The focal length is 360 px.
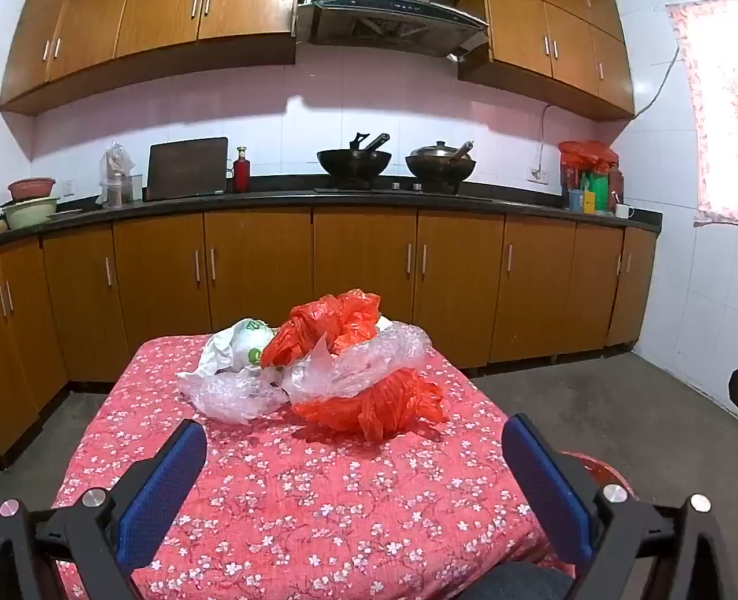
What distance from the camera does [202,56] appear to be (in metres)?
1.233

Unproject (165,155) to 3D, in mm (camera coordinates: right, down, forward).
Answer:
(-1001, -737, 1461)

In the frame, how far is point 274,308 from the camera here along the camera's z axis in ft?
4.132

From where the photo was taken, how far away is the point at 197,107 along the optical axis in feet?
4.834

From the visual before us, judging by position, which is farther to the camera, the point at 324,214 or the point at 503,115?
the point at 503,115

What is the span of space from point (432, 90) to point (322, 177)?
0.792 metres

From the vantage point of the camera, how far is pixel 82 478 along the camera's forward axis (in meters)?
0.253

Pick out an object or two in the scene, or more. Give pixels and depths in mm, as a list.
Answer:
- white bag [234, 344]: 440 mm
- crumpled red plastic bag [374, 405]: 371 mm
- red flowered cloth [297, 521]: 265 mm

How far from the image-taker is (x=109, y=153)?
4.003 ft

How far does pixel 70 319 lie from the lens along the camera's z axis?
1.079 metres

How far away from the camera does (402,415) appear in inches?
15.35

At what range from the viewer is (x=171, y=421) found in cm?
38.5

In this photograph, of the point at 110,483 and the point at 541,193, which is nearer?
the point at 110,483

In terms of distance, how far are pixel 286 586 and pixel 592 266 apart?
180.0 cm

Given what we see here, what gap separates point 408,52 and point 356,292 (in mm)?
1735

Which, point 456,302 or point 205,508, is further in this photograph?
point 456,302

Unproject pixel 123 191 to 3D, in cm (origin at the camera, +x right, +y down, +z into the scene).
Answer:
(-114.8, -53.2, 133.9)

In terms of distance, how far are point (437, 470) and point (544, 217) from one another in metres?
1.371
